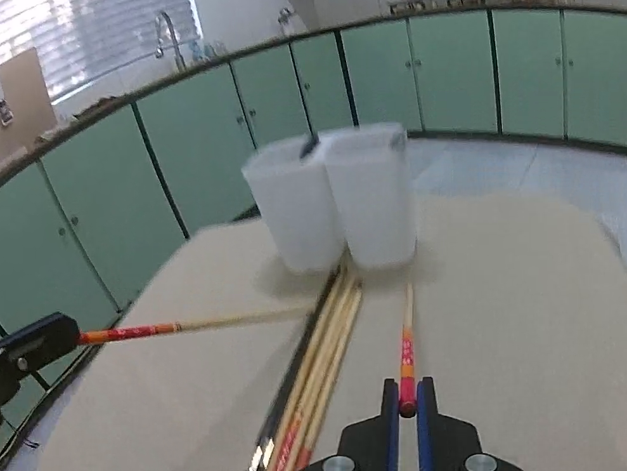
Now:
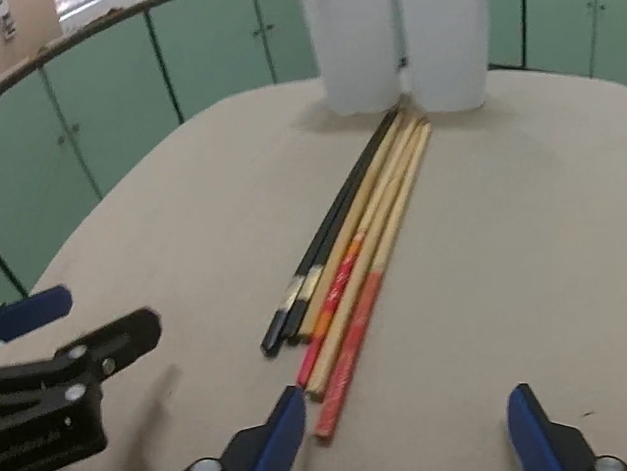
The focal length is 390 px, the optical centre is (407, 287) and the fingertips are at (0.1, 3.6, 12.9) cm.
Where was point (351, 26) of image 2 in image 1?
[289, 201]
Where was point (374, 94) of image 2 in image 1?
[318, 256]
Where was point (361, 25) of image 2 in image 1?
[298, 198]
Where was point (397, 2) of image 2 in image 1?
[326, 179]
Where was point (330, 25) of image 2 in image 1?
[271, 200]
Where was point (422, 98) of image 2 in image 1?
[359, 255]
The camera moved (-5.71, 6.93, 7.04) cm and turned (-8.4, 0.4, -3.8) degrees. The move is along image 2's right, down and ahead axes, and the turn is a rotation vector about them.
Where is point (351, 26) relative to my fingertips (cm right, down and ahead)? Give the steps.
In image 1: (289, 201)
Lens distortion: too large to triangulate
Depth ≈ 24.5 cm
Right of the camera ≈ -4.2 cm
Down from the camera ≈ -19.7 cm
From the fingertips = (right, down, depth) - fingertips = (-4.2, -19.7, 24.5) - (0.1, 3.6, 12.9) = (-4.3, -23.3, 11.6) cm
If I closed now, would that point be between the fingertips? no
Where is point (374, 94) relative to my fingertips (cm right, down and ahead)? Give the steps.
In image 1: (318, 256)
Lens distortion: too large to triangulate
Depth ≈ 29.4 cm
Right of the camera ≈ -2.7 cm
Down from the camera ≈ -16.0 cm
From the fingertips = (right, down, depth) - fingertips = (-2.7, -16.0, 29.4) - (0.1, 3.6, 12.9) = (-2.8, -19.6, 16.5) cm
If I closed now, would that point be between the fingertips? no
